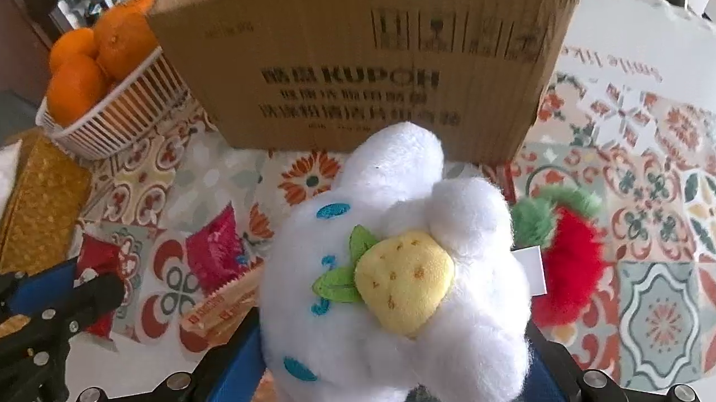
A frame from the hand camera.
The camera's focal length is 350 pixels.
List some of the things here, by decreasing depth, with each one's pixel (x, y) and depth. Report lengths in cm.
1. white plastic basket: [127, 114], 26.0 cm
2. orange fruit: [128, 40], 21.7 cm
3. red snack packet: [214, 253], 20.5 cm
4. red plush toy: [558, 220], 16.0 cm

